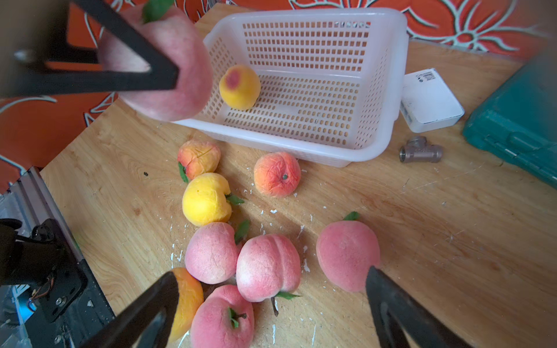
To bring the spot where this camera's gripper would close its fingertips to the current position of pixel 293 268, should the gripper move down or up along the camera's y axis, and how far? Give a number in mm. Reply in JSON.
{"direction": "down", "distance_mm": 58}

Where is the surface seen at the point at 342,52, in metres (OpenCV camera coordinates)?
(0.133, -0.208, 0.371)

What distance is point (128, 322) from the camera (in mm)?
67

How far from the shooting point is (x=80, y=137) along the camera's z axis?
52.8 centimetres

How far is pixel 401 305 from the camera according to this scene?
7.3cm

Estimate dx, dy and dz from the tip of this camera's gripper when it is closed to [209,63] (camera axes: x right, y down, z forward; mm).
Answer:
(-49, -125, 52)

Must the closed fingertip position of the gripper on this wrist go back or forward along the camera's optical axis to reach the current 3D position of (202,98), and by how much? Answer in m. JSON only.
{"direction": "forward", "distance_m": 0.053}

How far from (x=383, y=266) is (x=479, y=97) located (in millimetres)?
313

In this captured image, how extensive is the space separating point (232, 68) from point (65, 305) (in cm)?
47.8

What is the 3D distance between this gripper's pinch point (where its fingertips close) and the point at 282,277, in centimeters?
14.2

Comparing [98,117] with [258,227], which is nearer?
[258,227]

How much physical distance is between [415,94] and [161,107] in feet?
1.248

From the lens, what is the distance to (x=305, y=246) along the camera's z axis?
0.290 meters

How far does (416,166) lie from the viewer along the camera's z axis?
0.302 meters

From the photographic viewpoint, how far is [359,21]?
32.7cm

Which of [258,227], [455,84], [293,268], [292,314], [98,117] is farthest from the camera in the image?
[98,117]

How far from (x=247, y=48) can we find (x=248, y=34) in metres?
0.028

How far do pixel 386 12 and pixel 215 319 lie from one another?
0.461 metres

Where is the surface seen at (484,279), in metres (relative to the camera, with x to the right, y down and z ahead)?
(0.252, 0.122, 0.231)

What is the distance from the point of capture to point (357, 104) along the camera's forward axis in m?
0.365

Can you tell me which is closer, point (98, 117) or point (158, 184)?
point (158, 184)

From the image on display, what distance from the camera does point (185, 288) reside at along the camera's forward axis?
0.242 m

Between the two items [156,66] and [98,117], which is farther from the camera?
[98,117]

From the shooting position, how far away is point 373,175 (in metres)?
0.310

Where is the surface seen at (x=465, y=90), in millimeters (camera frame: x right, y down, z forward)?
(333, -127, 335)

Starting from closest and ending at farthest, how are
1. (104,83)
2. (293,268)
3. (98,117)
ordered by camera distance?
(104,83)
(293,268)
(98,117)

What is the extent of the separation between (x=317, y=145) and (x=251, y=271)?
15.5cm
